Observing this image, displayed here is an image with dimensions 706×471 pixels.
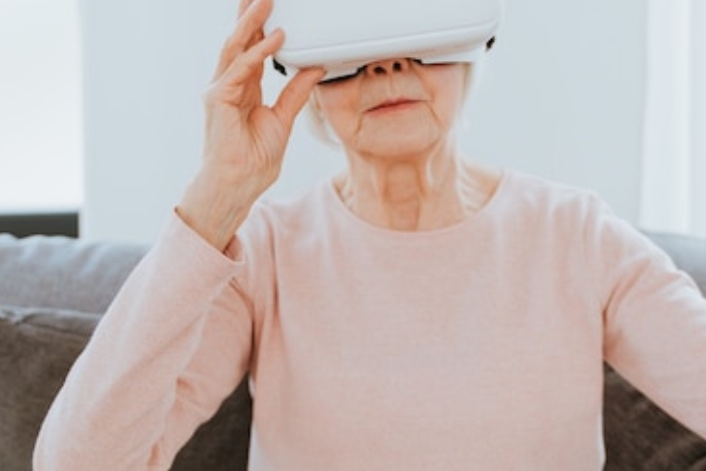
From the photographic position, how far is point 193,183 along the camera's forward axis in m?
1.15

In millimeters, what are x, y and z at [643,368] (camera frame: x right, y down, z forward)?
(319, 146, 1247)

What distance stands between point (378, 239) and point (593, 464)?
36 cm

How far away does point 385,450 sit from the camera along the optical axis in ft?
4.13

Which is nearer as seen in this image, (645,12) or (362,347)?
(362,347)

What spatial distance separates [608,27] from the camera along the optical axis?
2035mm

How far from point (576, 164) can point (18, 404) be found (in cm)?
109

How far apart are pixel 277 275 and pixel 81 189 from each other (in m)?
1.04

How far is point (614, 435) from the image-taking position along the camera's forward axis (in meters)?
1.43

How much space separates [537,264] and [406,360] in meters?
0.19

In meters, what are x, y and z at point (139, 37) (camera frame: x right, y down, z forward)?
(-0.38, -0.35, 2.07)

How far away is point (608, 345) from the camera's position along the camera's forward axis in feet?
4.24

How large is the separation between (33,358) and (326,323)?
1.36ft

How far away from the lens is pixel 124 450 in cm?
117

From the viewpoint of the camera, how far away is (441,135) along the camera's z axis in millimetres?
1279

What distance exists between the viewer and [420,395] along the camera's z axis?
1.26 metres

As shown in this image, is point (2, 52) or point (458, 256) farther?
point (2, 52)

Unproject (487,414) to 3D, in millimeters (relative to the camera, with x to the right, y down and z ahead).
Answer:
(147, 195, 1248)

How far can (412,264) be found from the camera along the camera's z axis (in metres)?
1.31

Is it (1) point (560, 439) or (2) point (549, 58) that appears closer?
(1) point (560, 439)

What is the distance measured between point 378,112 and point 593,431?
0.44 m
